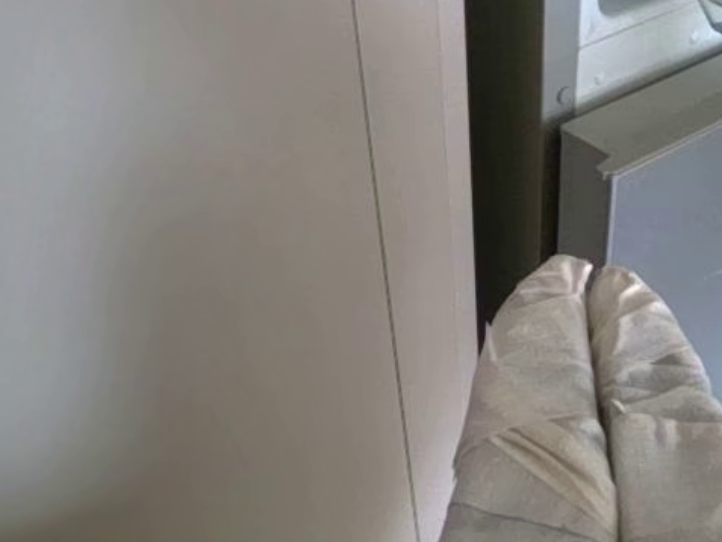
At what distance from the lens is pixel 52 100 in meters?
0.433

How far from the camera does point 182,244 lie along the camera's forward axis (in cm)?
50.8

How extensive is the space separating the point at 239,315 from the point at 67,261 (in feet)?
0.349

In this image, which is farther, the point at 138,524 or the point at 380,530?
the point at 380,530

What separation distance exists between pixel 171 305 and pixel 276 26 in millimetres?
150

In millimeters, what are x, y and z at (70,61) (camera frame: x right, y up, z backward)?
(-115, 83, -428)

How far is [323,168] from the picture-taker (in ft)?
1.746

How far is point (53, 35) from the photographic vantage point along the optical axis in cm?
41.9

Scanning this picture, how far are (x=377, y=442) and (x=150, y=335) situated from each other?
21.8 cm

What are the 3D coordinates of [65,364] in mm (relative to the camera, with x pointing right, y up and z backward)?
(-142, -46, -505)

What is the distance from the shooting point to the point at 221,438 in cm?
59.6

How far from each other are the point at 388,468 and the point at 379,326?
137 millimetres

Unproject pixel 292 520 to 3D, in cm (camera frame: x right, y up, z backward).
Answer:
(-4.5, -17.0, -67.7)

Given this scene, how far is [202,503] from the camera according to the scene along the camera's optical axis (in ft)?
2.017

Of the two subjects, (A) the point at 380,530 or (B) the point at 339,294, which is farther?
(A) the point at 380,530

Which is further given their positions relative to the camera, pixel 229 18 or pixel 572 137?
pixel 572 137

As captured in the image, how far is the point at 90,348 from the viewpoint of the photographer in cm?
50.8

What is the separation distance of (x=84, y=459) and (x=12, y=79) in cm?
21.6

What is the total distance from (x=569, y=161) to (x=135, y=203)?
9.68 inches

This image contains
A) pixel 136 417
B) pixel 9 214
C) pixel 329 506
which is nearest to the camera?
pixel 9 214

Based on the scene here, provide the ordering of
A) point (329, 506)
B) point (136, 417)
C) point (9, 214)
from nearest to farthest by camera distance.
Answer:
point (9, 214) < point (136, 417) < point (329, 506)

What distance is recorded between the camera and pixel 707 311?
0.678 metres

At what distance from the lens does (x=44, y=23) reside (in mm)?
414
